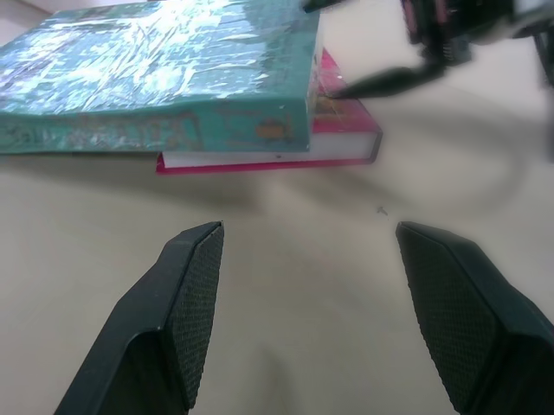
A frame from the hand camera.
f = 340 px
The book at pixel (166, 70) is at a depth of 20.0 cm.
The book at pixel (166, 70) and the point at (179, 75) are 1.4 cm apart.
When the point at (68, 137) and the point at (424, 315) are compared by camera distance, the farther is the point at (68, 137).
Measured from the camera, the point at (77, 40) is 25.7 cm away.
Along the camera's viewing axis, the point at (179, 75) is 19.3 cm out.
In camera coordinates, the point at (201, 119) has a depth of 17.2 cm.
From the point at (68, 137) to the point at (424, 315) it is 20.5 cm.
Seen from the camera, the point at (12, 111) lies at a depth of 19.3 cm.
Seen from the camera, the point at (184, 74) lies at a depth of 19.3 cm.
